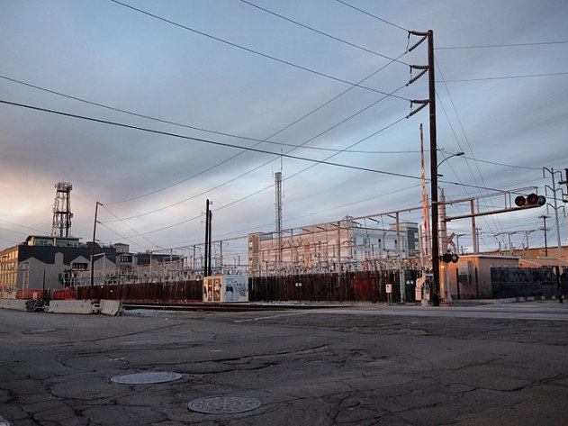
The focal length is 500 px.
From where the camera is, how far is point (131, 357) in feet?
36.3

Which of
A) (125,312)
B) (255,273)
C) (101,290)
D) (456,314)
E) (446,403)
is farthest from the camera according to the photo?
(101,290)

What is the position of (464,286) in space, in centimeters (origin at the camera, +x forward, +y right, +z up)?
(3626, 1313, -536)

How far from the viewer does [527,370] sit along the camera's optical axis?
25.7ft

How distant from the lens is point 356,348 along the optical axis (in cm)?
1117

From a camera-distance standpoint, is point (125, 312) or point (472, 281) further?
point (472, 281)

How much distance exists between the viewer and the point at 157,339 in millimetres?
14652

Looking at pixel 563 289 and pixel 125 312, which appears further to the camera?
pixel 563 289

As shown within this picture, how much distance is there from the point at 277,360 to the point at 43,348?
7.25 m

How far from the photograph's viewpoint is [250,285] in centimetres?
5061

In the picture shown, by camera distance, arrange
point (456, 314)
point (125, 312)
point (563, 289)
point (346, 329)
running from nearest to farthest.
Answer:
point (346, 329) < point (456, 314) < point (125, 312) < point (563, 289)

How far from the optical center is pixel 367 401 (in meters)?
6.35

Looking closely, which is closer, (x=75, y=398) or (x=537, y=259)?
(x=75, y=398)

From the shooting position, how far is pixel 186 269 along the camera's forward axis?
5784 centimetres

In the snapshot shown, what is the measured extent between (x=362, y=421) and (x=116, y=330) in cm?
1510

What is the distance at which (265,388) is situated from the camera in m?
7.32

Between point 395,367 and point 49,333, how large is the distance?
1416 centimetres

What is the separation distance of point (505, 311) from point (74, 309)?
2615 cm

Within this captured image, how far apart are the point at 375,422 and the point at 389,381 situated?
2.21 m

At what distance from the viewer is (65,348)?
13.1 metres

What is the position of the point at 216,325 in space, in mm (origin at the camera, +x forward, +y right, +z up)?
(19066, -2554, -4267)

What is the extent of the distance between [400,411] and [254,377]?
300 cm

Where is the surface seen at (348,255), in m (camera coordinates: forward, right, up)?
(50.23, 6.50, -4.25)
